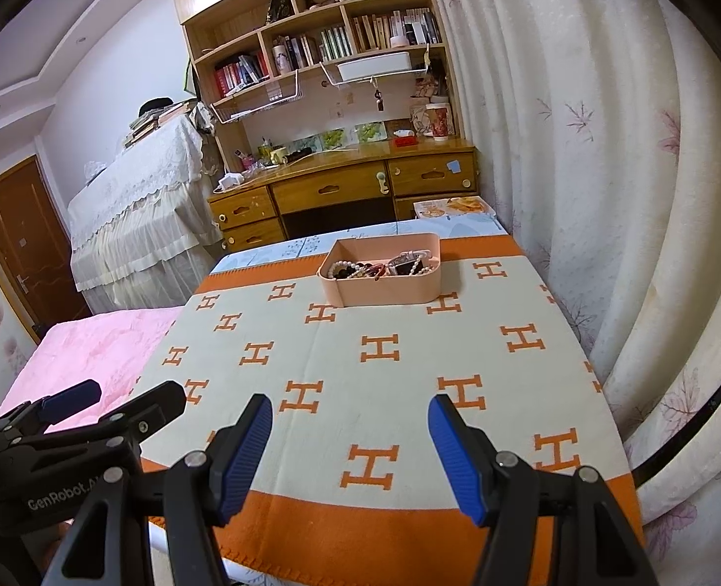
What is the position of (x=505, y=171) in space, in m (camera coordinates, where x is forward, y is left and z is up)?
(0.857, -0.474, 0.407)

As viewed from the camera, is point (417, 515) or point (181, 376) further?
point (181, 376)

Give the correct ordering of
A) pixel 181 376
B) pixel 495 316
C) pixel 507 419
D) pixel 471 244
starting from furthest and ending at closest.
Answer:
1. pixel 471 244
2. pixel 181 376
3. pixel 495 316
4. pixel 507 419

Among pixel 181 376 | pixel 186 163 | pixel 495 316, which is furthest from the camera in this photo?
pixel 186 163

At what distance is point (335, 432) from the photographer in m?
0.274

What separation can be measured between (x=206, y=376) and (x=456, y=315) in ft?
1.164

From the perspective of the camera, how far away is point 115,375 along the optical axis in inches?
25.20

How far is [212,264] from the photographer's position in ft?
4.586

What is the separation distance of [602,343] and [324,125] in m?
1.623

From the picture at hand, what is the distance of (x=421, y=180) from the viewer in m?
1.093

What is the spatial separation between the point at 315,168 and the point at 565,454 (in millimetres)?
1183

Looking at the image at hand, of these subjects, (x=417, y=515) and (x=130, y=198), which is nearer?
(x=417, y=515)

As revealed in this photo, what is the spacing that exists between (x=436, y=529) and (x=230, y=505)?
19.7 cm

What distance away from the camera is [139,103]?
125.4cm

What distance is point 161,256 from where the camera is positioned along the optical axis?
1334mm

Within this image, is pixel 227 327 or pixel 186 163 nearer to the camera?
pixel 227 327

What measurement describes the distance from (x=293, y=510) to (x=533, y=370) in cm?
27.8

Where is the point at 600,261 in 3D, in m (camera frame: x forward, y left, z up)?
(0.372, -0.386, 0.060)

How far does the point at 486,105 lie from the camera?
781 mm

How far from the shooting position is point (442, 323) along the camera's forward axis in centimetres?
36.9

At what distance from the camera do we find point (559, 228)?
1.410ft

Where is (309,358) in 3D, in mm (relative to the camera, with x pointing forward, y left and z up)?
(367, 64, -82)

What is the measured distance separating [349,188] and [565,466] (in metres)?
1.146
